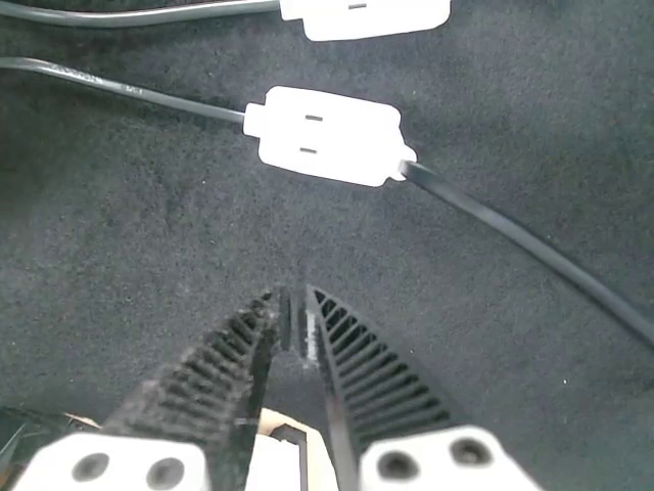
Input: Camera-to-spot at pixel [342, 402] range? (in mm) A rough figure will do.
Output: I'd say 89 millimetres.
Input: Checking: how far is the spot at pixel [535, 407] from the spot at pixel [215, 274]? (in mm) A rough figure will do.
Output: About 169 millimetres, straight-line.
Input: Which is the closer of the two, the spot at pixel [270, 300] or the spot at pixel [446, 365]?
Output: The spot at pixel [270, 300] is closest.
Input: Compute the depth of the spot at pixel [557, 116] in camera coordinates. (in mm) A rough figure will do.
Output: It's 182 millimetres away.
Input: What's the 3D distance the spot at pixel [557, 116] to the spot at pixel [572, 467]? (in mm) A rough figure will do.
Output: Close to 182 millimetres.
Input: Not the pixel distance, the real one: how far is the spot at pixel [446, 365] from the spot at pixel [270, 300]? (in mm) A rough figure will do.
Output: ~130 millimetres
